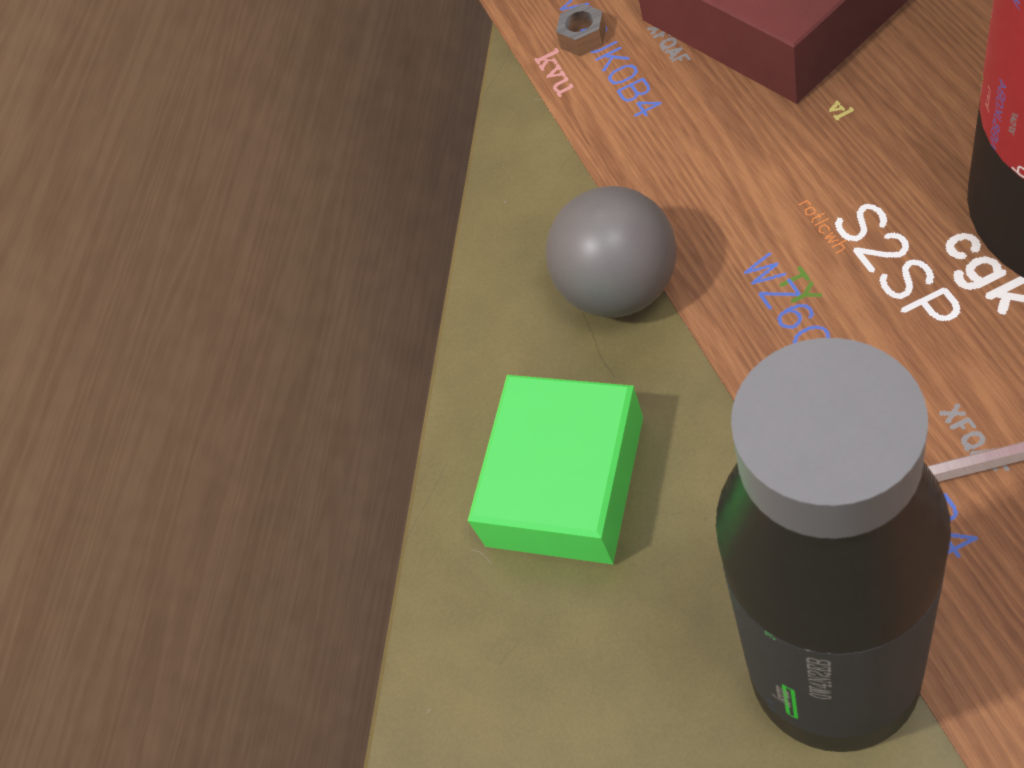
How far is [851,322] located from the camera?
1.124 ft

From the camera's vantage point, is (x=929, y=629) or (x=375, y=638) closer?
(x=929, y=629)

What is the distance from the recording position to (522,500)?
316mm

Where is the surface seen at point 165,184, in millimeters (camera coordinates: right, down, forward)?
(-246, -141, 818)

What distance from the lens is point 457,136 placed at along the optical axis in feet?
4.816

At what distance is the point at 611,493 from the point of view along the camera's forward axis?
31.3cm

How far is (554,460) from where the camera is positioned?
320mm

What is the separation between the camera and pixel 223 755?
879mm

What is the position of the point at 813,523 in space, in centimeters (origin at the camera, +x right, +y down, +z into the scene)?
(4.8, 2.2, 18.2)

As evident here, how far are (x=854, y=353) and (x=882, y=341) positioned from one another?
160 millimetres

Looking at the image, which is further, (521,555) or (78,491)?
(78,491)

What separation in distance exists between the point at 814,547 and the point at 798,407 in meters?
0.025

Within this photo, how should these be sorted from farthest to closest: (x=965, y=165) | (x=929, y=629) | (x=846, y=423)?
(x=965, y=165), (x=929, y=629), (x=846, y=423)

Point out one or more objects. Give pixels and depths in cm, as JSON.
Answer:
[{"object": "bottle", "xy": [833, 541], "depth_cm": 18.9}, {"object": "nut", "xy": [579, 22], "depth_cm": 43.0}]

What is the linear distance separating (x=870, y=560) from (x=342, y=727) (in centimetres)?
97.1

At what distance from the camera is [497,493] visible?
31.9 centimetres

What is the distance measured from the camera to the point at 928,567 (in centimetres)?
20.3

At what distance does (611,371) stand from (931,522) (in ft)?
0.537
